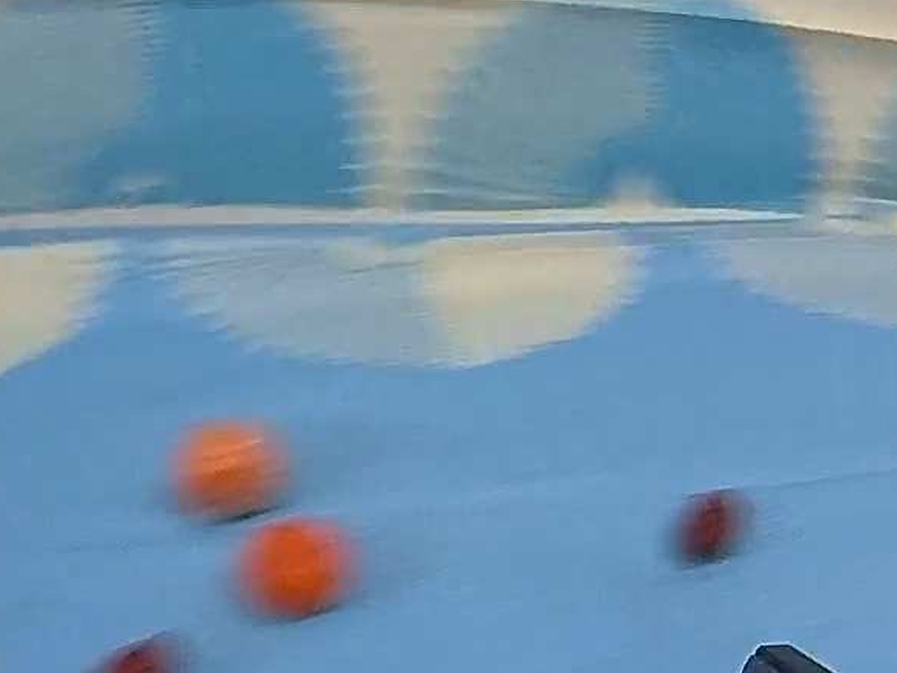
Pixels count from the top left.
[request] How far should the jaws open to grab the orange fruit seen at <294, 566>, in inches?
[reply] Close to 1.6 in.
